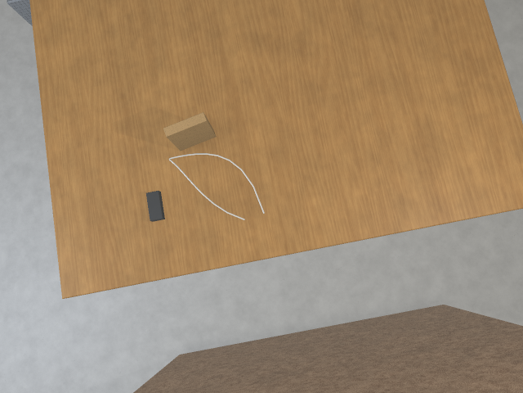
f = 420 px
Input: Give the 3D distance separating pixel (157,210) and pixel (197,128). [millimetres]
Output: 212 mm
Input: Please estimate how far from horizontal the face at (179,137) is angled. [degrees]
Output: 90 deg
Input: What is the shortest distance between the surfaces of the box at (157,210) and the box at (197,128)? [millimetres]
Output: 108 mm
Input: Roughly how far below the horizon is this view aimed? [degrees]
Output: 80 deg
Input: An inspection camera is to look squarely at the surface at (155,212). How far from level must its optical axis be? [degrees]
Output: 90 deg
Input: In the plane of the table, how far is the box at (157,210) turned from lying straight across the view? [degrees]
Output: 79 deg
